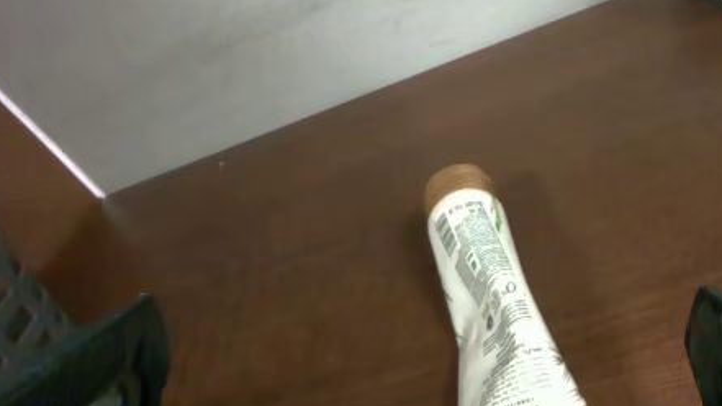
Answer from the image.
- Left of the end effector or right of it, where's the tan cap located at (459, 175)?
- Right
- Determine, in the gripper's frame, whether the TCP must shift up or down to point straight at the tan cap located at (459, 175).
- Down
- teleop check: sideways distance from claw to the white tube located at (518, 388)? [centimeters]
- 4 centimeters to the right
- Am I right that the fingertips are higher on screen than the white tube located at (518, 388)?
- Yes
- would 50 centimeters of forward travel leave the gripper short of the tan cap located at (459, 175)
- No
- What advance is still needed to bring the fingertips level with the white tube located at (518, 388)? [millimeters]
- Around 77 millimeters
